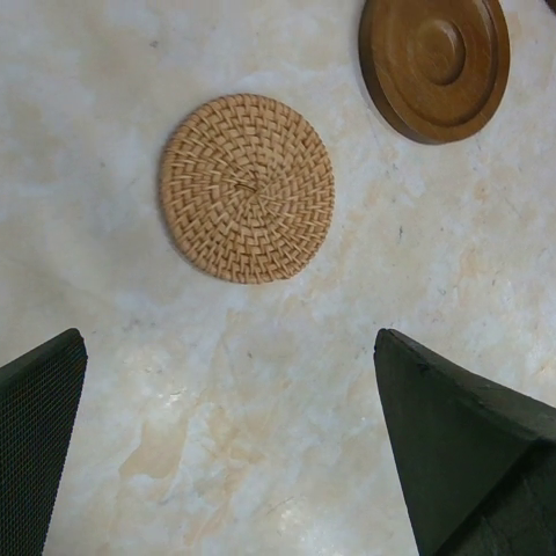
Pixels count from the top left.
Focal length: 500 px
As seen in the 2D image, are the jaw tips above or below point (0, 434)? Above.
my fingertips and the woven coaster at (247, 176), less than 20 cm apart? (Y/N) Y
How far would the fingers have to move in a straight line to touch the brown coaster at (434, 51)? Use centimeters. Approximately 24.8 cm.
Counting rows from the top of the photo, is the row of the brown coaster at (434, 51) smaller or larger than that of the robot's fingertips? Smaller.
